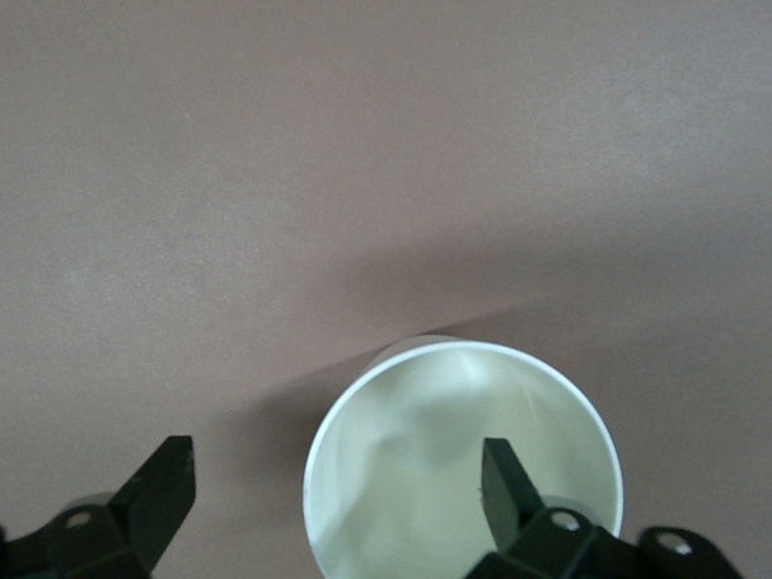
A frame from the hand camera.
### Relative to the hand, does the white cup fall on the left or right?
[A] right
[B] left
[A] right

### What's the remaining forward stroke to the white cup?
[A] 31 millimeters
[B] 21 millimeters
[B] 21 millimeters

